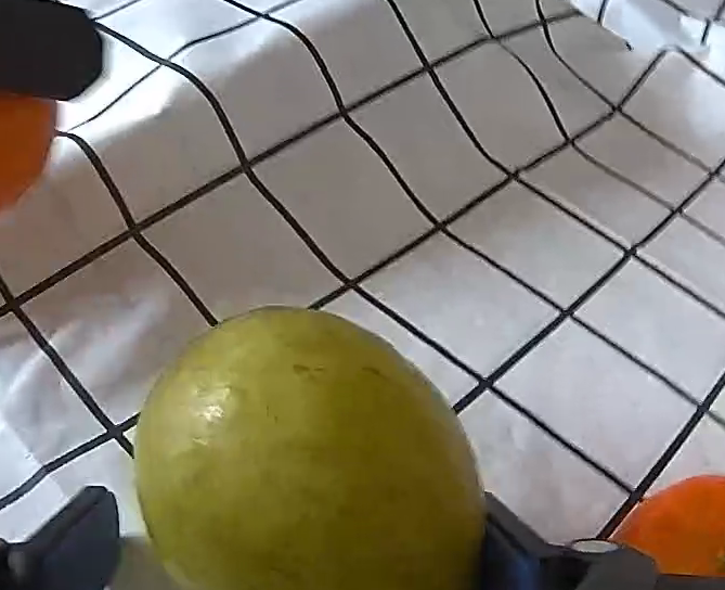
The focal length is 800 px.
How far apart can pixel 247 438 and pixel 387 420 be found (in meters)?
0.019

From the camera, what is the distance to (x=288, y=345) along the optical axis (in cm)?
11.6

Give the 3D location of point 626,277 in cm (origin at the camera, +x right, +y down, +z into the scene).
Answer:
(8.1, -0.6, 23.9)

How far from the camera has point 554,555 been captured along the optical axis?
0.315ft

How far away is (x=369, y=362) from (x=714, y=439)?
0.408 feet

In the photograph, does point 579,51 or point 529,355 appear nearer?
point 529,355

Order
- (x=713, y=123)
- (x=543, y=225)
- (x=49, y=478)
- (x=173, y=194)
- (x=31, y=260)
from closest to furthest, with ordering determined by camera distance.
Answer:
(x=49, y=478), (x=31, y=260), (x=173, y=194), (x=543, y=225), (x=713, y=123)

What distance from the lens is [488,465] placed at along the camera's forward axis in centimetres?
18.3

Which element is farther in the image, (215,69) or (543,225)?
(543,225)

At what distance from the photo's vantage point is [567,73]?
305 mm

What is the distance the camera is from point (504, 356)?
210 millimetres

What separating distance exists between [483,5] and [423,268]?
0.386 ft

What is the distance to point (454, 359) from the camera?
20.7 cm

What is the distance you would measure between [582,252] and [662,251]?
0.099 feet

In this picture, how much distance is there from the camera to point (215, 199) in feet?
0.735

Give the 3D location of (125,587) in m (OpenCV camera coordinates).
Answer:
(-0.047, 0.059, 0.149)

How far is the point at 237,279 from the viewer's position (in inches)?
8.47
